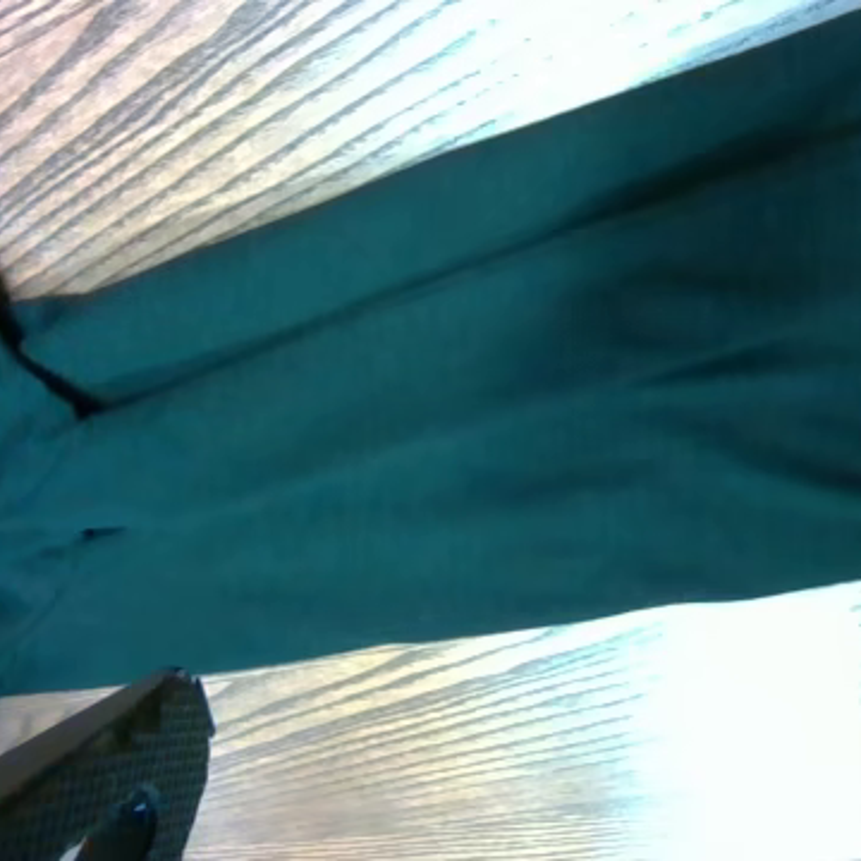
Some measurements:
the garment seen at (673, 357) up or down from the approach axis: down
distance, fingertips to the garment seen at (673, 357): 19.4cm
